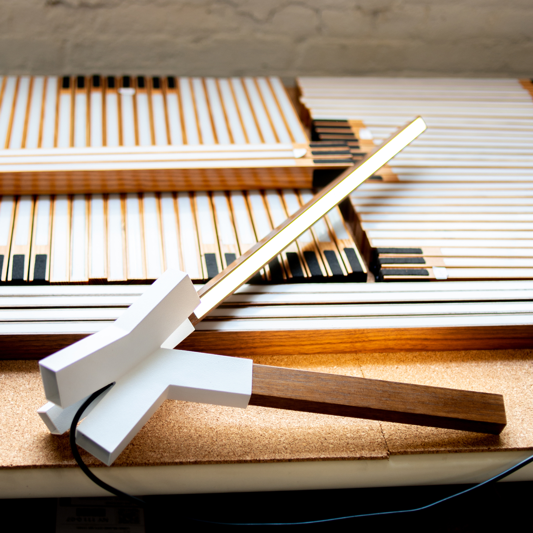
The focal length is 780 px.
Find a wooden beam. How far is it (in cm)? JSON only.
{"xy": [376, 400], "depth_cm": 75.5}
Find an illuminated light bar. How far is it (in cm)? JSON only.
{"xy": [300, 220], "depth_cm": 86.6}
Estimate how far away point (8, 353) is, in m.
0.823
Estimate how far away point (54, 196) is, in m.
0.960
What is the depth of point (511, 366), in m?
0.887
